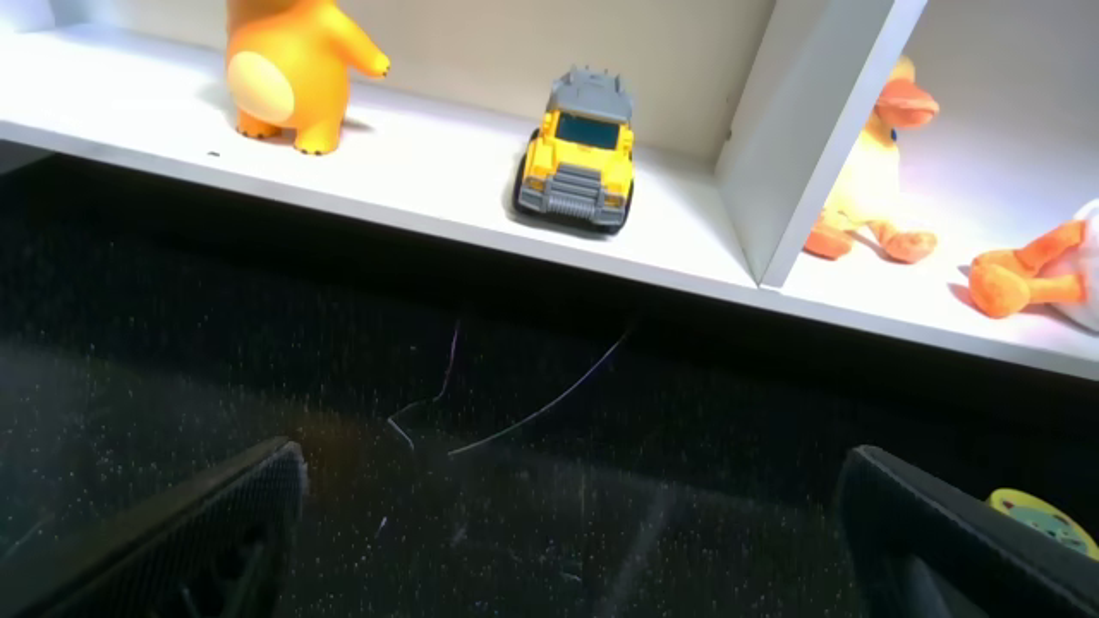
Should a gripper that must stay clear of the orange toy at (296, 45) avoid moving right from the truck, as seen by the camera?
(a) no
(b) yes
a
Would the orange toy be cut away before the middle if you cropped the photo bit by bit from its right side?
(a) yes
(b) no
b
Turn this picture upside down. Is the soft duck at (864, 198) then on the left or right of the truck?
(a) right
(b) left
b
